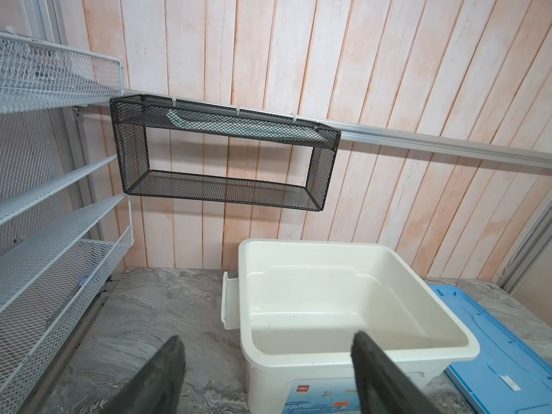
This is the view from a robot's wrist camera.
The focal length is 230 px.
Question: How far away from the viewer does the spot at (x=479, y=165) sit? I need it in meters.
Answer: Approximately 0.61 meters

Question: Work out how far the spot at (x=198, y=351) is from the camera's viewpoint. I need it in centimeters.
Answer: Approximately 42 centimeters

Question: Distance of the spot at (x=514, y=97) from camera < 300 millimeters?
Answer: No

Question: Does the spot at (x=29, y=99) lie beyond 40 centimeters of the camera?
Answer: No

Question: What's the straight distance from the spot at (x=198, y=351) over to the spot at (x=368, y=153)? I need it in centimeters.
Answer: Approximately 53 centimeters

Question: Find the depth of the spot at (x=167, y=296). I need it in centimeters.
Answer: Approximately 51 centimeters

